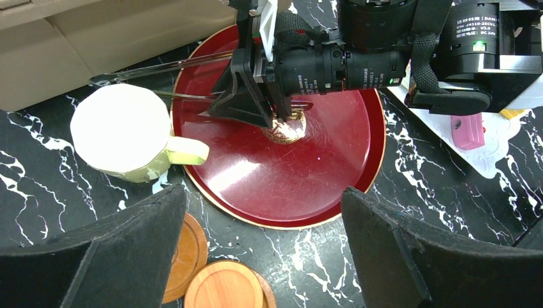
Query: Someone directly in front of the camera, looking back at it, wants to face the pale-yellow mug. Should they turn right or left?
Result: Right
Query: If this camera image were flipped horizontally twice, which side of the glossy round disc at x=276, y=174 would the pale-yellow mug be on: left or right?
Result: Left
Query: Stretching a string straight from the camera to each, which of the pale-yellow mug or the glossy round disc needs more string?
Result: The glossy round disc
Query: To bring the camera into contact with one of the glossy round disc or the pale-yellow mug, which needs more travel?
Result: The glossy round disc
